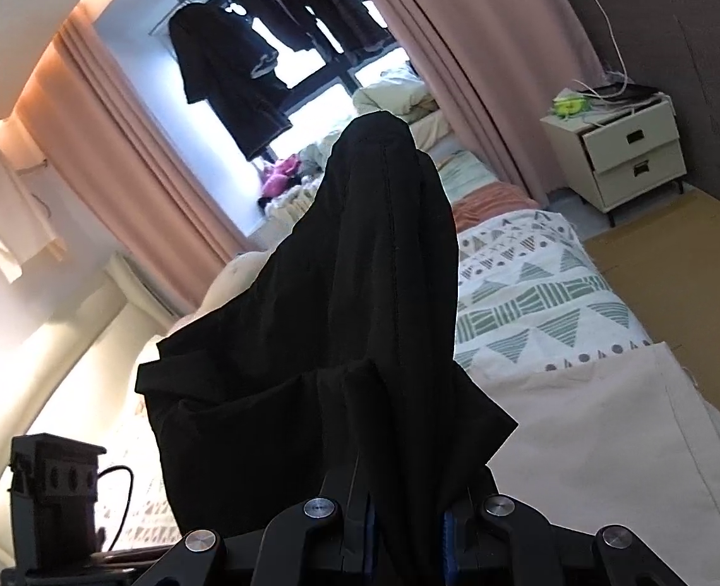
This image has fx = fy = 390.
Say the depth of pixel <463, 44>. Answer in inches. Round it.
around 48 in
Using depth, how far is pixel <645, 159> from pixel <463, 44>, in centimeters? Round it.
around 78 cm
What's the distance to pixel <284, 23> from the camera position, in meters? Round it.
around 1.72 m
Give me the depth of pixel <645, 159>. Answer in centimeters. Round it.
around 100 cm
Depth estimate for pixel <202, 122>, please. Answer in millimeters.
around 2076 mm
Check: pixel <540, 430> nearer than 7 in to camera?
no
